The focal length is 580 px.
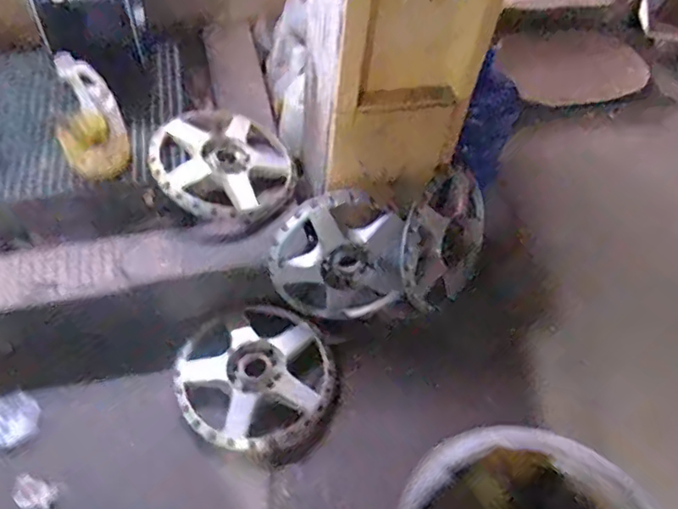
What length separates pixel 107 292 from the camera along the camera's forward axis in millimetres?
1376

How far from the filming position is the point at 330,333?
1.469 m

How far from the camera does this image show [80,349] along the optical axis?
1.361 metres

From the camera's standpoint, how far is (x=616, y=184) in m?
1.805

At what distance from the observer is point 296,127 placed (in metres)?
1.552

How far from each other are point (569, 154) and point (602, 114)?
0.211m

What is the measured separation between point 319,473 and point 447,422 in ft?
1.193

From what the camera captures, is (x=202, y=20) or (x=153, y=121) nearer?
(x=153, y=121)

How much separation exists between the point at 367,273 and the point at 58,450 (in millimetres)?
804

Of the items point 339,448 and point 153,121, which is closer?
point 339,448

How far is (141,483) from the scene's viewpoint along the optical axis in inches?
53.56

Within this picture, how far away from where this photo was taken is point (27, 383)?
1338 millimetres

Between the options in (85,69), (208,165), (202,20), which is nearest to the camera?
(85,69)

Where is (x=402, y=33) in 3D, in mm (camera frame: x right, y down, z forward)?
(115, -403, 1064)

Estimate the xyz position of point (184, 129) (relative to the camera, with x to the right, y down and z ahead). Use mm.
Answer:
(-399, -322, 1504)

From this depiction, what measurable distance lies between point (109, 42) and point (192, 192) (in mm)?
421

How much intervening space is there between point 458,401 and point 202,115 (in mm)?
1043

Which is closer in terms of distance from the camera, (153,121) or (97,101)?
(97,101)

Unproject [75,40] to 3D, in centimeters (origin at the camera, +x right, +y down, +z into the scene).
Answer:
(-62.5, -50.9, 138.6)

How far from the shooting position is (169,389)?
140.2 cm

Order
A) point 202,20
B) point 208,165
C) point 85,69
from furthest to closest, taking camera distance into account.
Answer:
point 202,20
point 208,165
point 85,69

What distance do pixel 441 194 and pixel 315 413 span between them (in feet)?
1.937

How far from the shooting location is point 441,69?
3.805 feet
